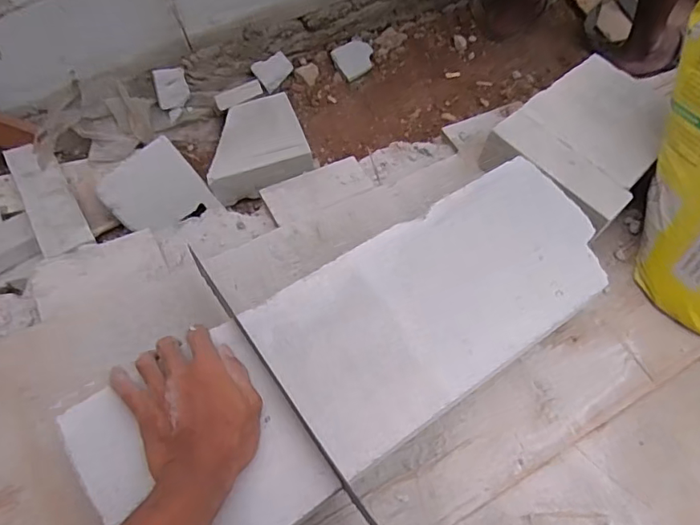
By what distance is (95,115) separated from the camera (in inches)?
37.34

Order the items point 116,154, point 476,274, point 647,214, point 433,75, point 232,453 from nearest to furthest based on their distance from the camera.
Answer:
point 232,453 < point 476,274 < point 647,214 < point 116,154 < point 433,75

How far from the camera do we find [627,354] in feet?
2.00

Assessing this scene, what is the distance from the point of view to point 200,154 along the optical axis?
1.02 m

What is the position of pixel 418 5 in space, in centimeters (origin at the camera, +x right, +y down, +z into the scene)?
(14.7, -55.0, 112.1)

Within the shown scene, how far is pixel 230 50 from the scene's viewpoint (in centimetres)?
103.6

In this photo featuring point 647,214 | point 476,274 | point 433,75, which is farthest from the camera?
point 433,75

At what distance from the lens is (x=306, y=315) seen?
1.750 ft

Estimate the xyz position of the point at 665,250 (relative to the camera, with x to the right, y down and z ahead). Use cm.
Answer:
(37.6, -1.4, 61.6)

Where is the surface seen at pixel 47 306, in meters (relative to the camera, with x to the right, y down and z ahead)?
(-0.343, 0.050, 0.612)

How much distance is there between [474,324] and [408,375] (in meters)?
0.09

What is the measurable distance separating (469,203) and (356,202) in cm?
15.6

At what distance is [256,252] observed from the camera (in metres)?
0.65

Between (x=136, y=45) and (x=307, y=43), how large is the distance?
32.4 cm

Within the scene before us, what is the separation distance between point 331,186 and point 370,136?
34.0 cm

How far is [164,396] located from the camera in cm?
45.1

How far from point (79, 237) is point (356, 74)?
611mm

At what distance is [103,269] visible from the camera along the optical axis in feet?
2.08

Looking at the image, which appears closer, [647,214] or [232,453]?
[232,453]

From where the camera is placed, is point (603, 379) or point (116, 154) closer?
point (603, 379)

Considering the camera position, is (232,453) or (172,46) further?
(172,46)

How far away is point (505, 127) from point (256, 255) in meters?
0.36

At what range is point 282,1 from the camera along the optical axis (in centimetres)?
101.6
